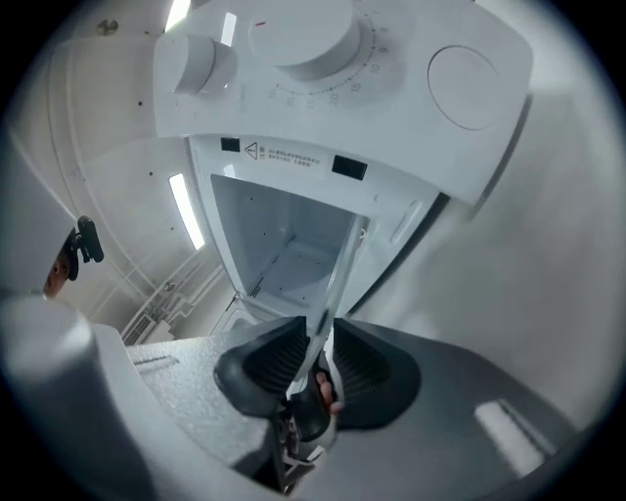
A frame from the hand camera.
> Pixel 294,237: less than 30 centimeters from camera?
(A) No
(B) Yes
(A)
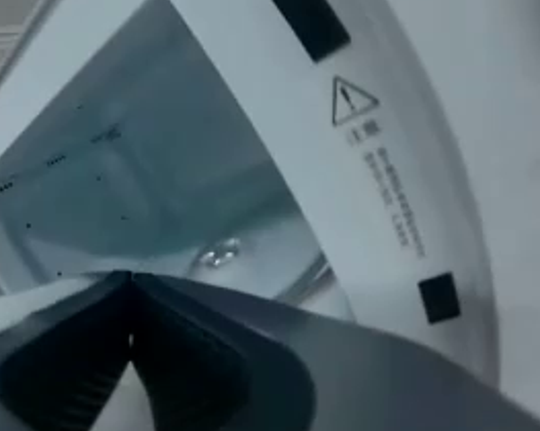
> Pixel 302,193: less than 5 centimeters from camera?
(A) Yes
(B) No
(B)
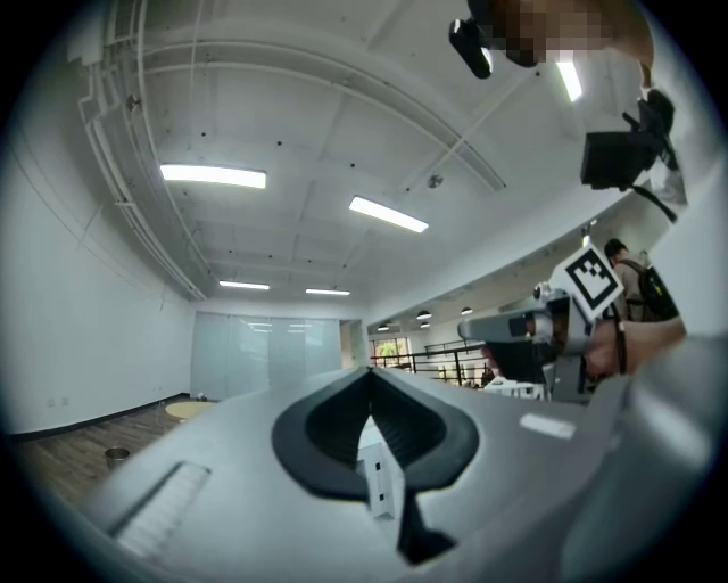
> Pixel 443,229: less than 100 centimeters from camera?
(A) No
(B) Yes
(A)
